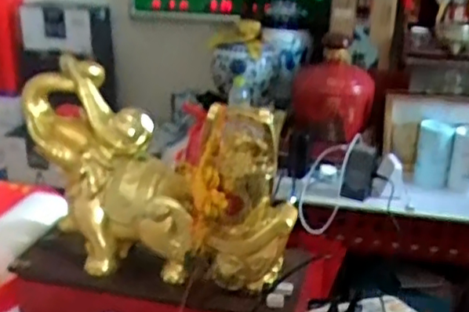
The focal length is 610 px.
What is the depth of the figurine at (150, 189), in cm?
82.3
